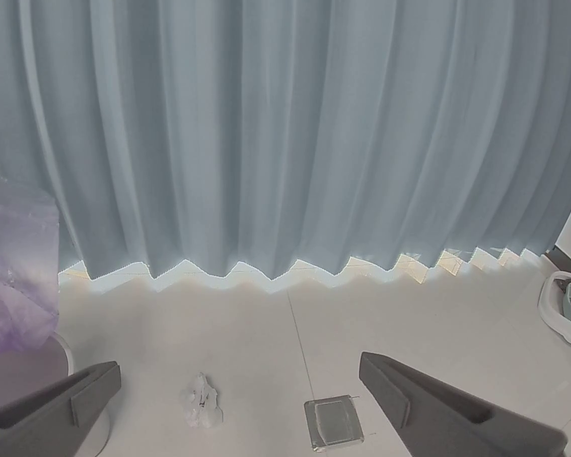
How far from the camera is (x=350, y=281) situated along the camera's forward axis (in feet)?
2.983

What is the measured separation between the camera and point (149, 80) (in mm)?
522

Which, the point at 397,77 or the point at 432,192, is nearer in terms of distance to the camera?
the point at 397,77

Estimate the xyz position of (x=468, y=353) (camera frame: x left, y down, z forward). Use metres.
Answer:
(-0.572, 0.370, 0.677)

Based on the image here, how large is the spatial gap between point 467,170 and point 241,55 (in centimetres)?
75.1

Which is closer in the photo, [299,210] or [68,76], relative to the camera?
[68,76]

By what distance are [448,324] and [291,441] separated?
623mm

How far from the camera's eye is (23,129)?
1.563 feet

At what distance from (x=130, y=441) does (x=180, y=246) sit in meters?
0.587

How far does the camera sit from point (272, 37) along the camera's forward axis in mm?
517

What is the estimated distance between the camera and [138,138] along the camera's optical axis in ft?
1.818

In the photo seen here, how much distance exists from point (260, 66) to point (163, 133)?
11.77 inches

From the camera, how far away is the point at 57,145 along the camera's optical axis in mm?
488

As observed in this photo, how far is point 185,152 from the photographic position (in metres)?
0.635

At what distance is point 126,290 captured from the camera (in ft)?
2.457

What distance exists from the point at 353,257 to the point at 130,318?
2.604ft

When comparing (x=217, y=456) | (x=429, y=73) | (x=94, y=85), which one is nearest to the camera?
(x=217, y=456)

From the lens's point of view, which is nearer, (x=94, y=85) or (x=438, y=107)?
(x=94, y=85)

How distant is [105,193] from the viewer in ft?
2.134

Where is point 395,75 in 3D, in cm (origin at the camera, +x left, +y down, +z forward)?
(-28.7, -38.3, 59.8)

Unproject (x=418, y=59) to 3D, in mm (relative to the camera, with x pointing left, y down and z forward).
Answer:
(-353, -428, 578)

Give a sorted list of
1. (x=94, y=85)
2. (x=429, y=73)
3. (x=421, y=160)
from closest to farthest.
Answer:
(x=94, y=85) → (x=429, y=73) → (x=421, y=160)

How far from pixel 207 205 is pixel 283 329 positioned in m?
0.405
